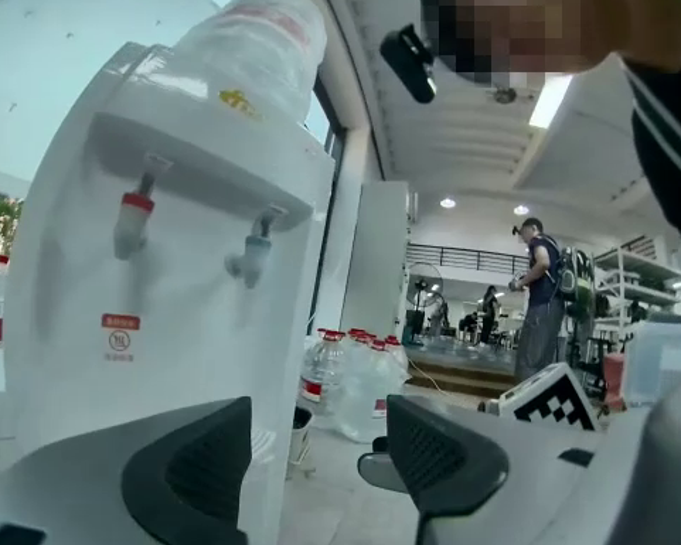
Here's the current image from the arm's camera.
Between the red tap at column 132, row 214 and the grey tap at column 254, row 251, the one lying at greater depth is the grey tap.
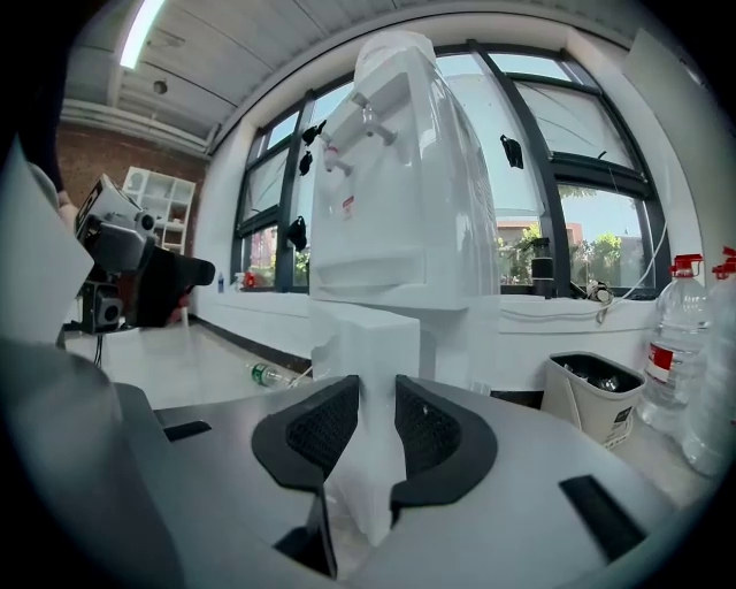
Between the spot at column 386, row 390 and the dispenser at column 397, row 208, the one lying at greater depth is the dispenser at column 397, row 208.
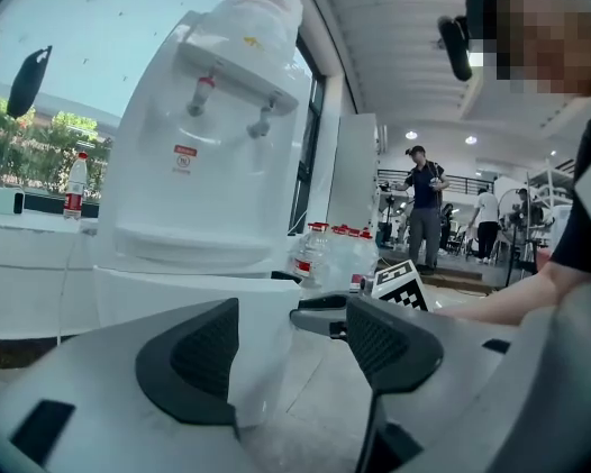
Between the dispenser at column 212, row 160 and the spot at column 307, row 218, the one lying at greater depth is the spot at column 307, row 218.
